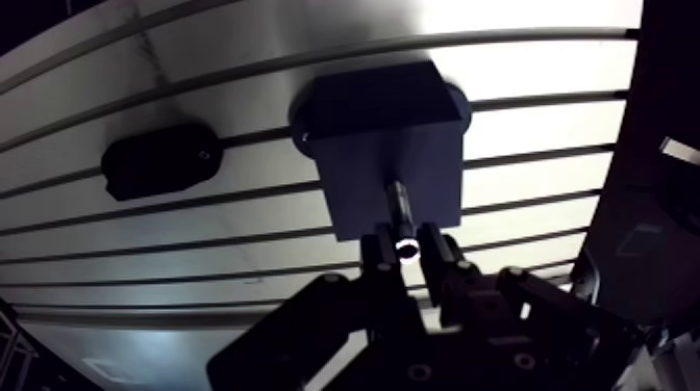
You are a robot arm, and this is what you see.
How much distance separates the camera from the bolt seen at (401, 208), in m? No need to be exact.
0.19 meters
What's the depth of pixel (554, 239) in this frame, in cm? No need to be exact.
35 centimeters
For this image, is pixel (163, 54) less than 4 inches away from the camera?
nope
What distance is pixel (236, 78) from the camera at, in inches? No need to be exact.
10 inches
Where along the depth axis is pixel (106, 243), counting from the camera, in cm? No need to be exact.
35 centimeters
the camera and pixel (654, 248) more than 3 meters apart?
nope
